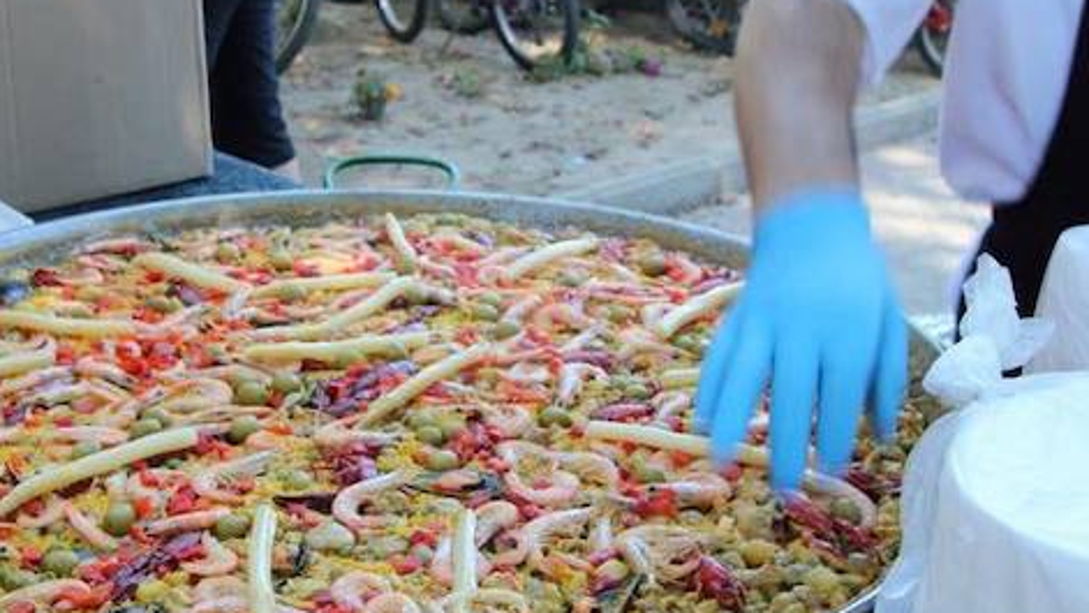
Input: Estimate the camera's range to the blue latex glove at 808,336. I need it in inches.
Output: 49.3 inches
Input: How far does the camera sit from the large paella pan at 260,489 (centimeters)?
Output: 148.7 centimeters
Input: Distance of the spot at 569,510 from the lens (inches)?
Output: 57.2 inches
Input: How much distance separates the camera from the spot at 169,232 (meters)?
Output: 1.964 meters
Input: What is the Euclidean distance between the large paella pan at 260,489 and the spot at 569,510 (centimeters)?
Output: 23.4 centimeters
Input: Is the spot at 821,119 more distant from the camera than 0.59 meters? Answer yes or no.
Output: yes
